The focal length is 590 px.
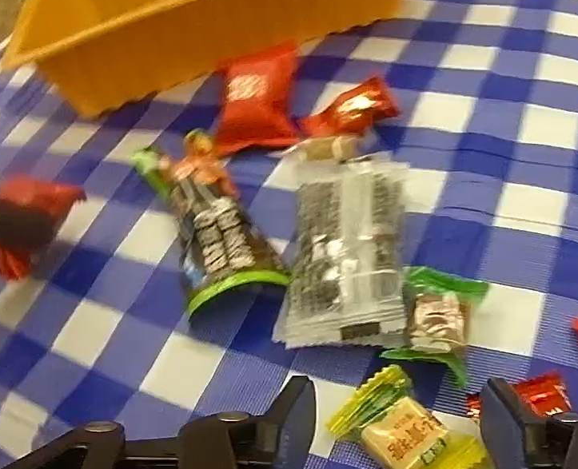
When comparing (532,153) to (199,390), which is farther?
(532,153)

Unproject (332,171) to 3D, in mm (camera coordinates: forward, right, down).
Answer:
(252, 18, -27)

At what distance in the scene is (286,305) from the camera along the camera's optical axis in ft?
0.722

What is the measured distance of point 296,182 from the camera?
27.9 cm

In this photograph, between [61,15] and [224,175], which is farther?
[61,15]

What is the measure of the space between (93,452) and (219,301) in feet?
0.528

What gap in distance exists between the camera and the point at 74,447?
0.278 feet

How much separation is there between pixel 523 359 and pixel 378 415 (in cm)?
5.5

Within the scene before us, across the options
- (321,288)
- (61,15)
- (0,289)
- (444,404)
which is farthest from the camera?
(61,15)

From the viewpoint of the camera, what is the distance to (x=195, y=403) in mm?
214

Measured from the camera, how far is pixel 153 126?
13.48 inches

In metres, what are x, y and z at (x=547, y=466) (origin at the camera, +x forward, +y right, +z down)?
(0.079, 0.038, 0.035)

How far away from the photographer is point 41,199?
0.263 meters

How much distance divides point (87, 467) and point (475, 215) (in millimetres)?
198

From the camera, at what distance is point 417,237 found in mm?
240

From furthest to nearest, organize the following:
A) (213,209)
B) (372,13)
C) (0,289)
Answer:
(372,13) → (0,289) → (213,209)

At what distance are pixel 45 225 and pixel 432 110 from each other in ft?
0.636

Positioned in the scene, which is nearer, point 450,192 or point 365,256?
point 365,256

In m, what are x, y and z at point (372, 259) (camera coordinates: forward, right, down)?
(0.211, 0.029, 0.009)

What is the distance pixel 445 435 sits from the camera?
0.567ft

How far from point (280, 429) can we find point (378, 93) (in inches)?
8.65

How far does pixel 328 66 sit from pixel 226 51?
64mm

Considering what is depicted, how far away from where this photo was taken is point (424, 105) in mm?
296
